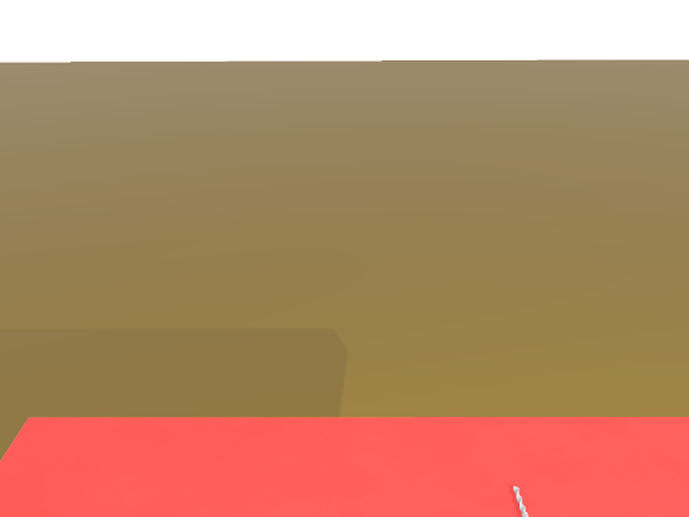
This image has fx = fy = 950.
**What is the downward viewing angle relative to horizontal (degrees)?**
24

